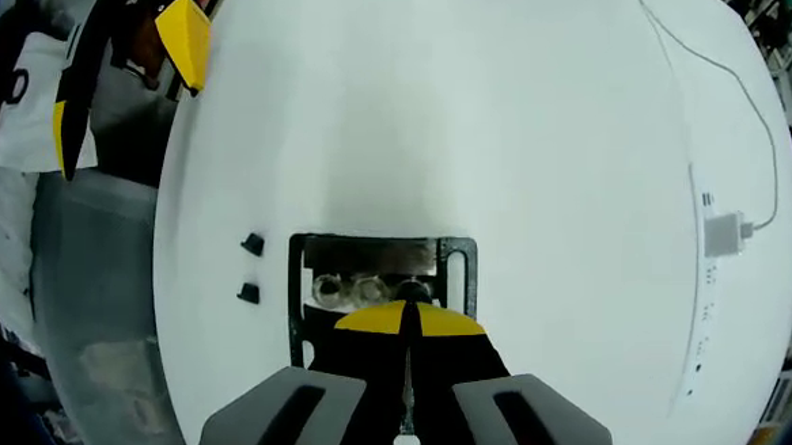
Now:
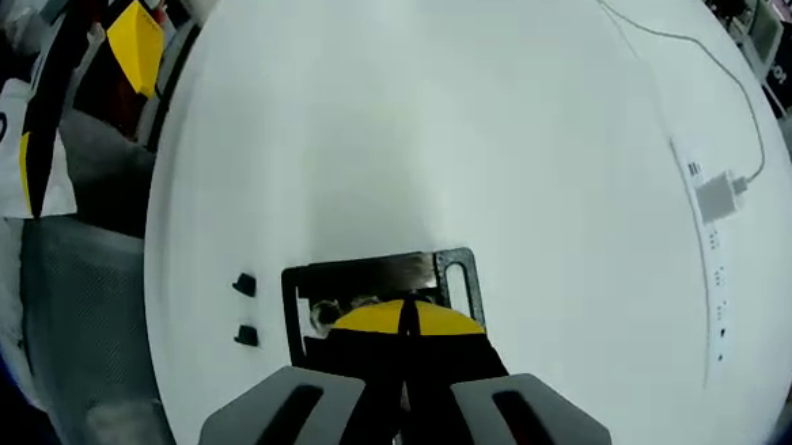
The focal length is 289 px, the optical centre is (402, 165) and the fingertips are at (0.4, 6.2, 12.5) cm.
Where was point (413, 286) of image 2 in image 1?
[414, 272]
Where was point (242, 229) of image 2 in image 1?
[256, 190]
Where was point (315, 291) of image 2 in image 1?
[320, 265]
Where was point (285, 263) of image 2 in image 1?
[295, 229]
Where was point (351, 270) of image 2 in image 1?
[356, 247]
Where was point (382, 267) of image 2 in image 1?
[386, 249]
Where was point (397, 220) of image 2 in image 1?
[408, 201]
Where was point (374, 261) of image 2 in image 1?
[379, 241]
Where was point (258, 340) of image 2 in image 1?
[259, 298]
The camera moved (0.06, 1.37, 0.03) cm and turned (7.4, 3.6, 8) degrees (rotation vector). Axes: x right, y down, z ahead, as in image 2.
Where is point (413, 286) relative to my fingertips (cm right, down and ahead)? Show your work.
Match in image 1: (414, 272)
Lens distortion: small
Corrected for the turn = (414, 272) rotated by (-7.4, -3.6, -8) degrees = (414, 315)
Disparity in y = 315 - 286 = 29 px
Pixels from centre = 315 - 165 = 150 px
Depth = (focal length * move down - pixels from centre * move ahead) / disparity = (289 * 1.37 - 150 * 0.03) / 29 = (395.93 - 4.5) / 29 = 391.43 / 29 = 13.5 cm
Right of the camera ~ 0.5 cm
Down from the camera ~ 6.1 cm
From the fingertips = (right, down, depth) - fingertips = (0.5, 6.1, 13.5) - (0.4, 6.2, 12.5) = (0.1, -0.1, 1.0) cm
Would the fingertips close on that exact spot? maybe
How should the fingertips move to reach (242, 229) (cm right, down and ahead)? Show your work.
Match in image 1: (256, 190)
Lens distortion: too large to triangulate
Estimated depth ~ 20.3 cm
Right of the camera ~ -12.9 cm
Down from the camera ~ 5.2 cm
From the fingertips = (right, down, depth) - fingertips = (-12.9, 5.2, 20.3) - (0.4, 6.2, 12.5) = (-13.3, -1.0, 7.8) cm
Would the fingertips close on that exact spot? no
